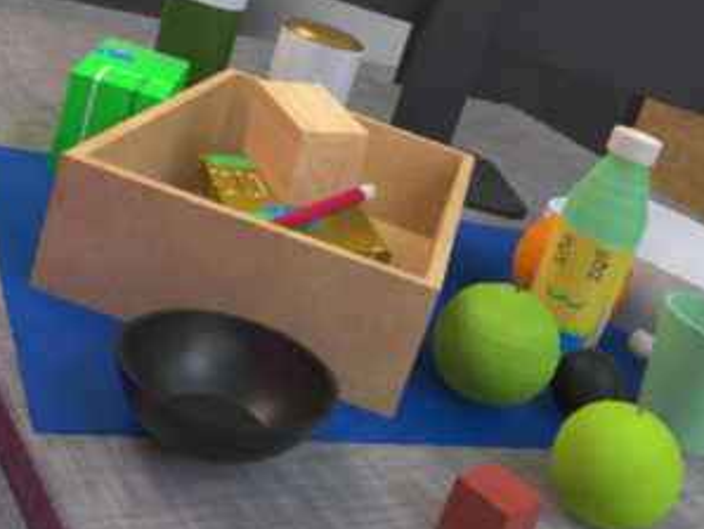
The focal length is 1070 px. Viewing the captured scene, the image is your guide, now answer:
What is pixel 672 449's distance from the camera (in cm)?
50.2

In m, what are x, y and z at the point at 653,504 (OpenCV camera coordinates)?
(0.140, 0.111, 0.495)

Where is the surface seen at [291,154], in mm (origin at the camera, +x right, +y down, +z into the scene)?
(-37, -68, 662)

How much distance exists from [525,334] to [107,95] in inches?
12.54

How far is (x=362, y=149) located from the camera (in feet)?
2.21

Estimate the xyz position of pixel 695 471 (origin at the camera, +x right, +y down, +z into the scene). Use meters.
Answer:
(0.198, 0.119, 0.611)

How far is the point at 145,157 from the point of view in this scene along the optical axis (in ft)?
2.14

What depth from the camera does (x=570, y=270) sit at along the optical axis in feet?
2.08

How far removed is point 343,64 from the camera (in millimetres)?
822

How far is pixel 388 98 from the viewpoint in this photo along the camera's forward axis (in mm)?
1275

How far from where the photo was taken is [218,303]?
21.67 inches

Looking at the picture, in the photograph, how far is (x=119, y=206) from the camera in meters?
0.54

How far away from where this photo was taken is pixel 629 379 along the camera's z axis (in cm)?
70.1
